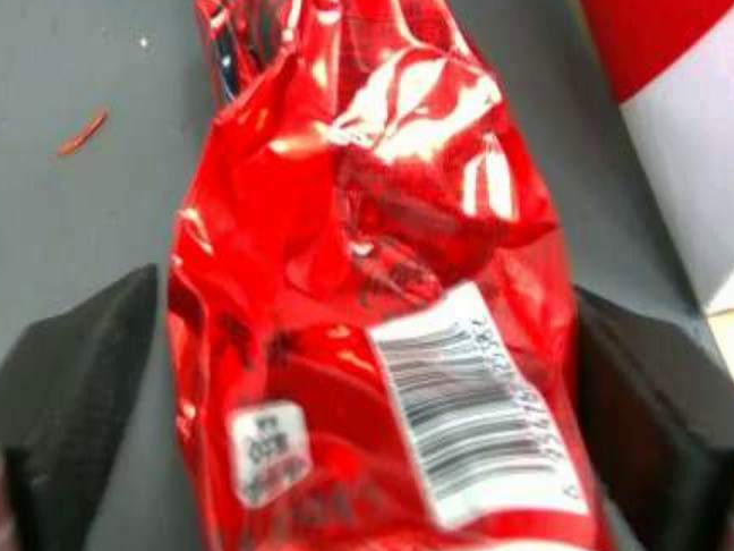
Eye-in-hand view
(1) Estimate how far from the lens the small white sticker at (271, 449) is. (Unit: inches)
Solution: 3.1
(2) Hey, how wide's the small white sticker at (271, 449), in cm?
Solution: 1.1
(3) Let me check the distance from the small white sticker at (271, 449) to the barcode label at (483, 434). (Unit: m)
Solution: 0.029
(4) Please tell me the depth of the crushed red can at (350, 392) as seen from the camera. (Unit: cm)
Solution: 7.8
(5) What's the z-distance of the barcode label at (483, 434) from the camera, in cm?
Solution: 7.4
